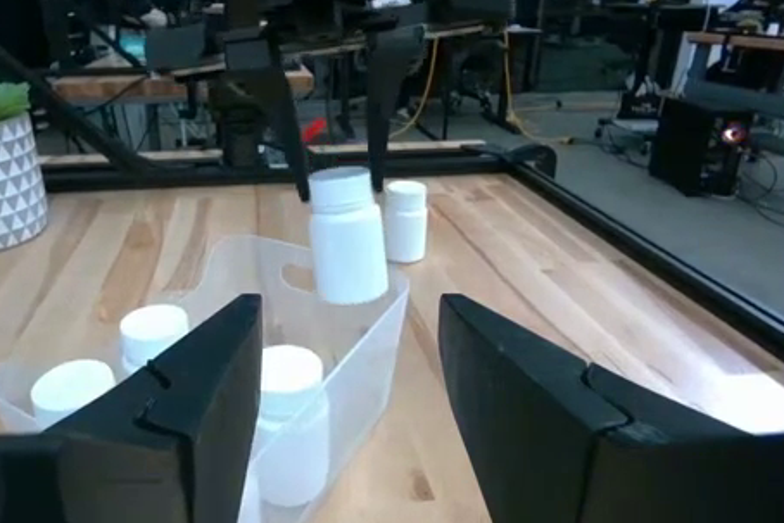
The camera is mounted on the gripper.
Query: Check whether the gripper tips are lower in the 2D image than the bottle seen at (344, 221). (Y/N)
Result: Y
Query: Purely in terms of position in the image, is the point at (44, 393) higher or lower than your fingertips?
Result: lower
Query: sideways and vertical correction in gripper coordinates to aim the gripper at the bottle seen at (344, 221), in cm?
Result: 0.7 centimeters right / 4.2 centimeters down
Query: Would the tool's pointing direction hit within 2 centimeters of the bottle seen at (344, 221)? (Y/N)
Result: N
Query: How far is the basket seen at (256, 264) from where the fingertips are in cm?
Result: ~28.0 centimeters
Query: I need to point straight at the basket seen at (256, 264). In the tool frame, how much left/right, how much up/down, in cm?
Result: 4.8 centimeters left / 10.0 centimeters down
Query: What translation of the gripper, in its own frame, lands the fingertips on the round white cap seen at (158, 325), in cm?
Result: 9.1 centimeters left / 9.4 centimeters down / 16.4 centimeters forward
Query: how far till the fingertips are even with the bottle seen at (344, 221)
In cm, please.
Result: ~18.1 centimeters
